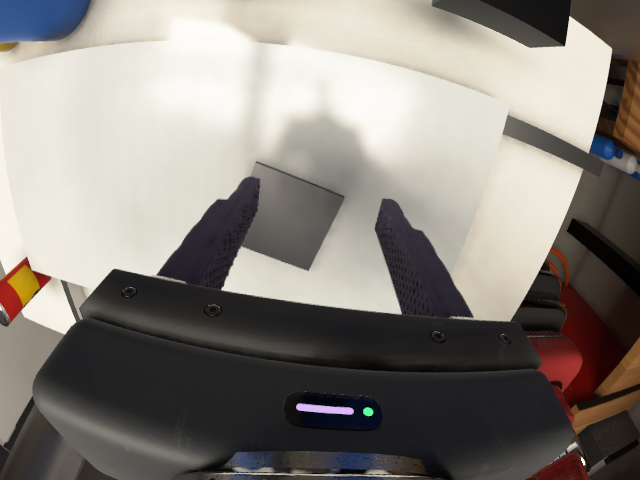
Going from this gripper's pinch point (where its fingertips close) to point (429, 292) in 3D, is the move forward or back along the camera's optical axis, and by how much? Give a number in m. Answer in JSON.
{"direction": "back", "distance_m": 0.093}

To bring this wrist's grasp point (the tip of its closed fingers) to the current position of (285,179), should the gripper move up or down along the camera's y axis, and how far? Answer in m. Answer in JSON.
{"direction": "up", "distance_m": 0.030}

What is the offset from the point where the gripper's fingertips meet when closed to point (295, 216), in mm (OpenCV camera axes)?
(-23, 2, 84)

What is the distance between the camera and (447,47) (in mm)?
249

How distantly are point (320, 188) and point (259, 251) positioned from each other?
91 millimetres

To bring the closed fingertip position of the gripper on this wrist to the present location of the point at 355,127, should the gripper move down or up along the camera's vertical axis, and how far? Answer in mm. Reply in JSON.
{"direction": "up", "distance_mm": 74}

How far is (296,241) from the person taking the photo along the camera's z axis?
303mm

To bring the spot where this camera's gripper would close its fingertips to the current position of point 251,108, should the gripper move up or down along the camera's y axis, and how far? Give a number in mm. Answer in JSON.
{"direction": "up", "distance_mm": 90}

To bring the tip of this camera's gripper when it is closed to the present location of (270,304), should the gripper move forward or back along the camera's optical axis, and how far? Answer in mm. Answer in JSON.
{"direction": "back", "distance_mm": 130}

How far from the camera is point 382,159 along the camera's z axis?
269 mm

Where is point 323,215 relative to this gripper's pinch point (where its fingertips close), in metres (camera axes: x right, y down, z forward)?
(0.004, 0.001, 0.083)

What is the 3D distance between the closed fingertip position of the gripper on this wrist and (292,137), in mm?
88

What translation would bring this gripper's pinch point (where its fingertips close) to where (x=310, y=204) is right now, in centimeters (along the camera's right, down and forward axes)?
(-0.8, -0.8, 7.8)

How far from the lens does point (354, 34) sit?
0.248 meters

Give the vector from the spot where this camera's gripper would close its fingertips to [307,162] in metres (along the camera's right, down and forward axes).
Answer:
(-0.011, -0.045, 0.065)

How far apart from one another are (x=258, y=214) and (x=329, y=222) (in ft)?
0.224

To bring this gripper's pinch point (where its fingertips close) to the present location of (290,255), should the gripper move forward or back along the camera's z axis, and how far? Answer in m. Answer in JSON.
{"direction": "forward", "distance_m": 0.104}

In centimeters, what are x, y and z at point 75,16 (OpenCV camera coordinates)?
(-27.1, -24.7, 19.8)

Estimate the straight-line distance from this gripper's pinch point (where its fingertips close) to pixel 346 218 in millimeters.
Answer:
95

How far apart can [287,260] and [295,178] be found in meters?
0.088
